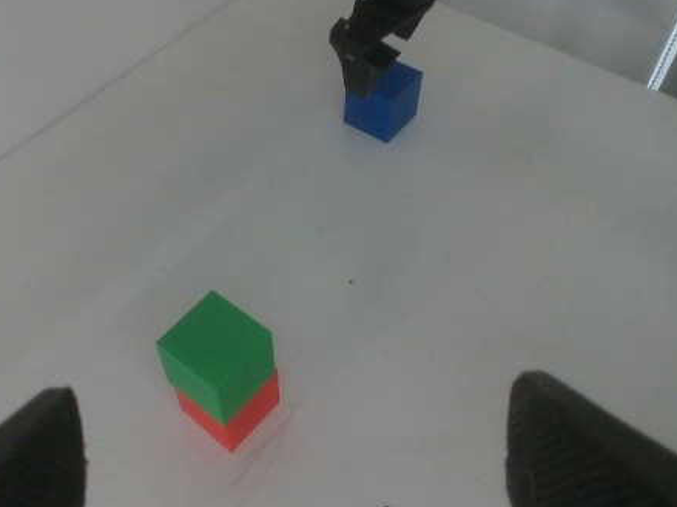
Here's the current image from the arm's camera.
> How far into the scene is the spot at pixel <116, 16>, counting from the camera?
approx. 66.1 cm
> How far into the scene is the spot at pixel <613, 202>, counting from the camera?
approx. 61.9 cm
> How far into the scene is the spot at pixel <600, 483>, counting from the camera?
approx. 9.4 cm
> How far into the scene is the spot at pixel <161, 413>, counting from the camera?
approx. 50.6 cm
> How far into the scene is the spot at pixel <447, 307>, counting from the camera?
approx. 55.7 cm
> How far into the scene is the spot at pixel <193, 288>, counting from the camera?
approx. 57.6 cm
